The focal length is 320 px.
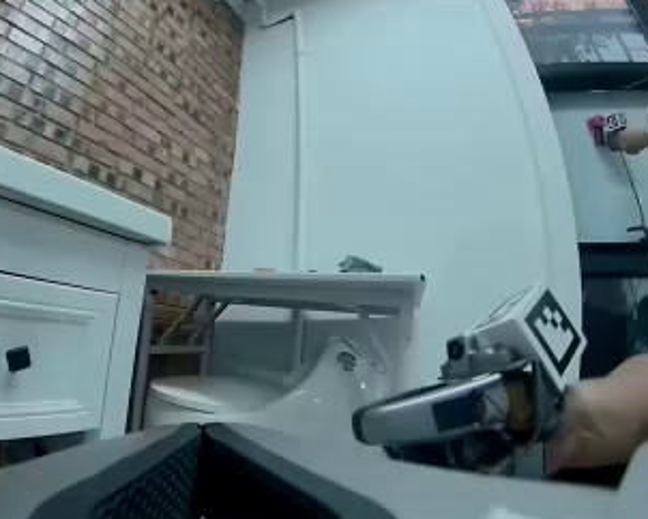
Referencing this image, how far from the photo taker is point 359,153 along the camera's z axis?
4.359 feet

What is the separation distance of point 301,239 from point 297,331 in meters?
0.357

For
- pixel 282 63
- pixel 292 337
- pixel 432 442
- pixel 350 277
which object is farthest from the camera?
pixel 282 63

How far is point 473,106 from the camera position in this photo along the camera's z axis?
1.253m

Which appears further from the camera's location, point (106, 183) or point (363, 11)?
point (363, 11)

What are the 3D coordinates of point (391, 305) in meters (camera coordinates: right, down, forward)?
(0.140, 0.093, 0.706)

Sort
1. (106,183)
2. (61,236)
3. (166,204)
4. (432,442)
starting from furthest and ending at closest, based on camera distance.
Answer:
(166,204) > (106,183) > (61,236) > (432,442)

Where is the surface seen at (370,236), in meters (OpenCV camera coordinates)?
(0.169, -0.082, 1.258)

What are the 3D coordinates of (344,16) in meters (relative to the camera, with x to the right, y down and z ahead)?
(0.191, -1.195, 1.477)

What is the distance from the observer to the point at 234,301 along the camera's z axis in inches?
43.10

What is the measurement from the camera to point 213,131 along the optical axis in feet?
4.397

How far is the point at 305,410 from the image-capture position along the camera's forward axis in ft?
2.393

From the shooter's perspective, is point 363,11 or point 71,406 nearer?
point 71,406

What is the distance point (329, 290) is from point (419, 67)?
114.9cm

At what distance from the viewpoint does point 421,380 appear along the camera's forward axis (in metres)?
1.124

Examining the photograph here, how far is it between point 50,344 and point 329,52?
163.9 cm

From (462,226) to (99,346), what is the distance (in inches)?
45.60

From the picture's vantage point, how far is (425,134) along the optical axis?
1280 mm

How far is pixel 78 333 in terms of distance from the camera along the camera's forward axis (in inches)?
14.07

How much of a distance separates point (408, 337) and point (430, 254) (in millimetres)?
559

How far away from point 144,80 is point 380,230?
3.371 ft

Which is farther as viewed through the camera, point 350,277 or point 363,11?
point 363,11

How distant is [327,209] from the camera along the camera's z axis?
1.316 m
